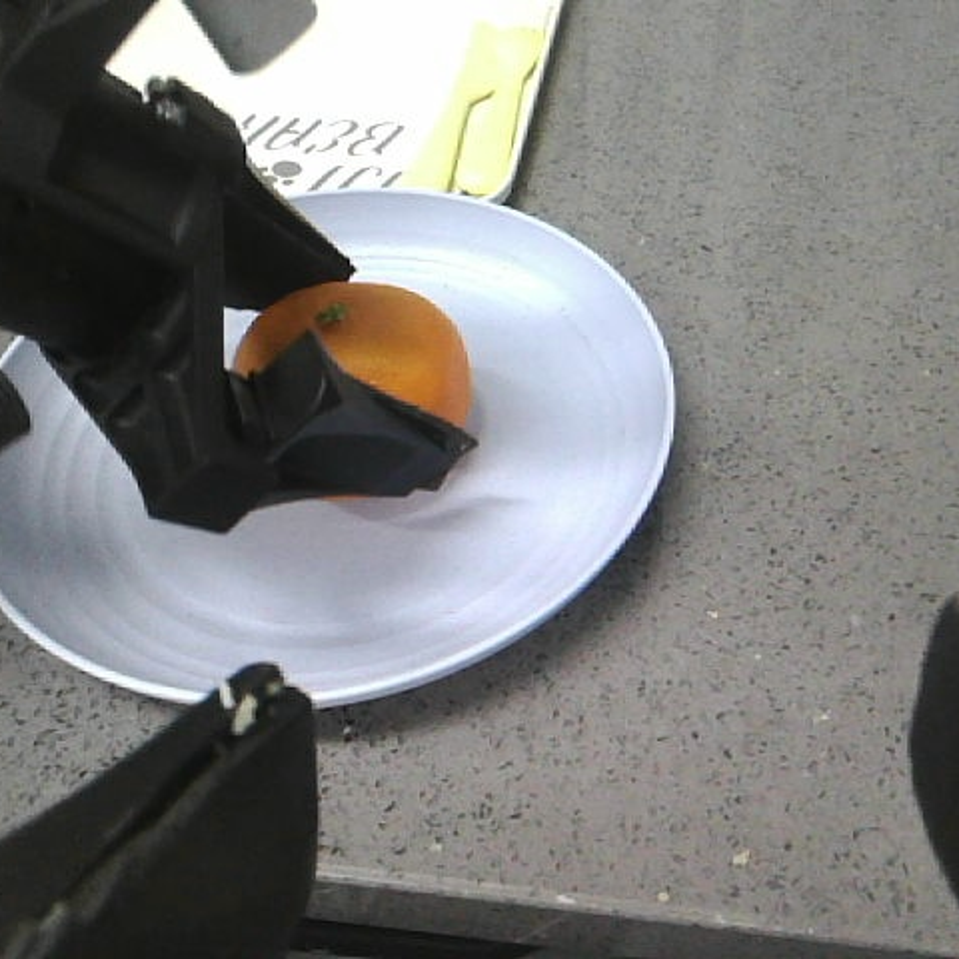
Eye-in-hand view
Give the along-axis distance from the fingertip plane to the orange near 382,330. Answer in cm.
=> Projected onto the approach axis, the distance from the fingertips to the orange near 382,330 comes to 20.6 centimetres.
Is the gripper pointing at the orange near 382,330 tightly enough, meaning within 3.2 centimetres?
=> no
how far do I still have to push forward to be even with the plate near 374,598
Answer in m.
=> For the fingertips to be even with the plate near 374,598, the arm must advance 0.175 metres.
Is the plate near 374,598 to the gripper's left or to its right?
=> Relative to the gripper, the plate near 374,598 is on the left.
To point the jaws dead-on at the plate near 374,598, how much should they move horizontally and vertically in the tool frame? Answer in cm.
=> In the tool frame, pointing the fingers straight at the plate near 374,598 calls for a shift of 7.1 centimetres left and 7.9 centimetres down.
